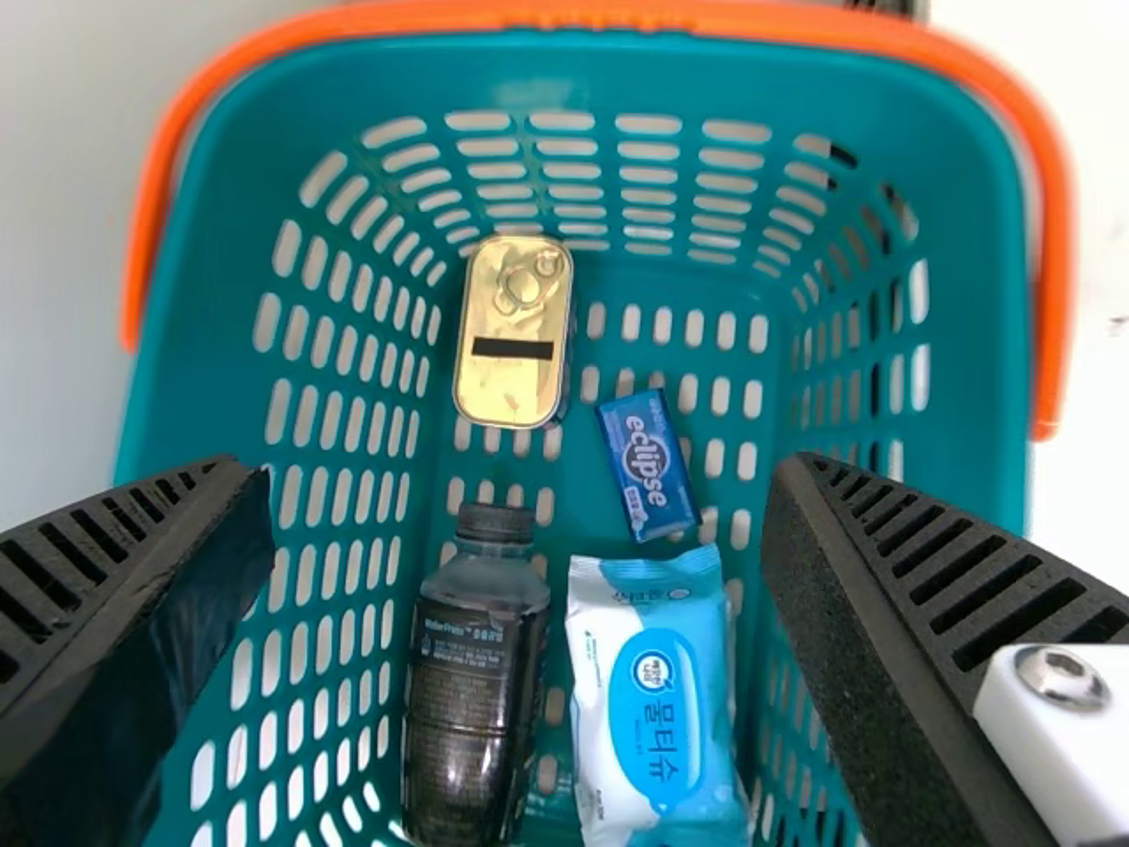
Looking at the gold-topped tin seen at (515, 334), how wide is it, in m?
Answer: About 0.056 metres.
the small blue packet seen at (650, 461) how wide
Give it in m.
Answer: About 0.035 metres.
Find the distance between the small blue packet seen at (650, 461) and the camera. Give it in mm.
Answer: About 363 millimetres.
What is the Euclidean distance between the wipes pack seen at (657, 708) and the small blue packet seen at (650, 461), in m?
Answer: About 0.120 metres.
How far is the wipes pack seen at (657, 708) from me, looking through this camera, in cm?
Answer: About 32.1 centimetres.
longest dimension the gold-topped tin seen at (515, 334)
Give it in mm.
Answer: About 99 millimetres.
